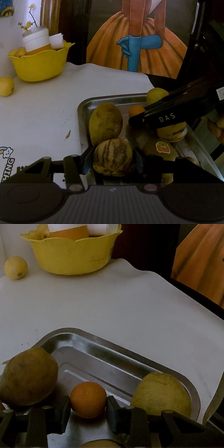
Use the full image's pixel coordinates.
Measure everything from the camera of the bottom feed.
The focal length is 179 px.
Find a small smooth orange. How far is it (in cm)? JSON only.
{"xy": [88, 399], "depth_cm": 13.8}
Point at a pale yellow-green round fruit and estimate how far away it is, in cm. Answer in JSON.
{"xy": [161, 396], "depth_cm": 12.0}
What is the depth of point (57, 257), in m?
0.294
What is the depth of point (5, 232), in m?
0.304
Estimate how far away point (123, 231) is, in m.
0.383
